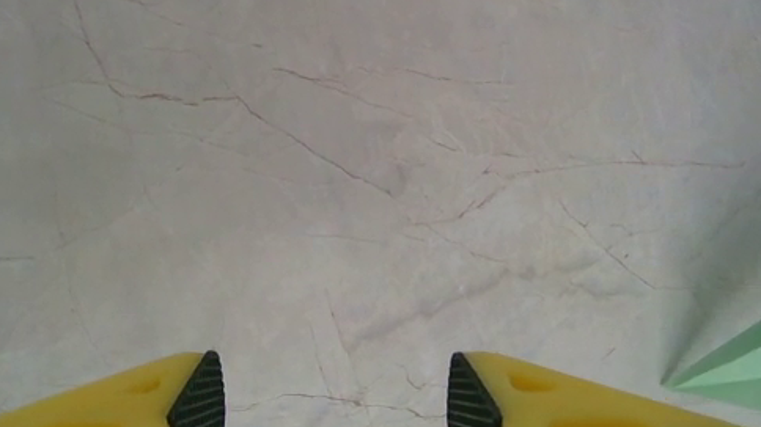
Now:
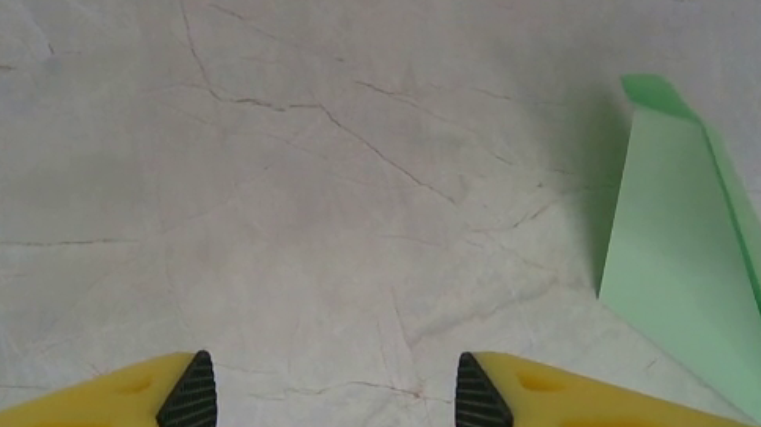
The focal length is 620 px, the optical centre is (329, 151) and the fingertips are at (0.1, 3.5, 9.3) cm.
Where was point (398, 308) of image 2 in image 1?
[334, 312]
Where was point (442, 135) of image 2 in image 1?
[376, 123]
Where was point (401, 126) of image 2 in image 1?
[330, 115]
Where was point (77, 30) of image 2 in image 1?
out of view
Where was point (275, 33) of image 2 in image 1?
[183, 20]
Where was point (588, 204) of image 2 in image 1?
[539, 189]
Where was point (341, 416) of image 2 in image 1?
out of view
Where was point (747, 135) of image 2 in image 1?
[706, 106]
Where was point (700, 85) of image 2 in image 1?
[655, 55]
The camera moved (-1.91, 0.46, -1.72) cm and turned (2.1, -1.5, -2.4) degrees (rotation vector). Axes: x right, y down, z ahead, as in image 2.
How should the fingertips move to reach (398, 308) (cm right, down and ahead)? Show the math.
In image 1: (334, 312)
Lens distortion: small
Corrected for the turn = (334, 312) rotated by (-2.1, 1.5, 2.4) degrees = (343, 337)
Disparity in x = 343 − 398 = -55 px
Pixels from centre = 343 − 329 = 14 px
Depth = (focal length × move right − pixels from centre × move ahead) ÷ disparity = (620 × (-1.91) − 14 × (-1.72)) ÷ (-55) = (-1184.2 − (-24.08)) ÷ (-55) = -1160.12 ÷ (-55) = 21.1 cm
Right of the camera = (x − centre x) × depth ÷ focal length = (398 − 329) × 21.1 ÷ 620 = 2.3 cm
Down from the camera = (y − centre y) × depth ÷ focal length = (308 − 151) × 21.1 ÷ 620 = 5.3 cm
Offset = (right, down, depth) − fingertips = (2.3, 5.3, 21.1) − (0.1, 3.5, 9.3) = (2.2, 1.8, 11.8) cm
Would closing now pinch that exact spot? no
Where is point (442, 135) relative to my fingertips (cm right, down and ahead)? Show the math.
In image 1: (376, 123)
Lens distortion: small
Corrected for the turn = (376, 123) rotated by (-2.1, 1.5, 2.4) degrees = (393, 148)
Disparity in x = 393 − 442 = -49 px
Pixels from centre = 393 − 329 = 64 px
Depth = (focal length × move right − pixels from centre × move ahead) ÷ disparity = (620 × (-1.91) − 64 × (-1.72)) ÷ (-49) = (-1184.2 − (-110.08)) ÷ (-49) = -1074.12 ÷ (-49) = 21.9 cm
Right of the camera = (x − centre x) × depth ÷ focal length = (442 − 329) × 21.9 ÷ 620 = 4.0 cm
Down from the camera = (y − centre y) × depth ÷ focal length = (135 − 151) × 21.9 ÷ 620 = -0.6 cm
Offset = (right, down, depth) − fingertips = (4.0, -0.6, 21.9) − (0.1, 3.5, 9.3) = (3.9, -4.1, 12.6) cm
Would closing now pinch that exact spot? no
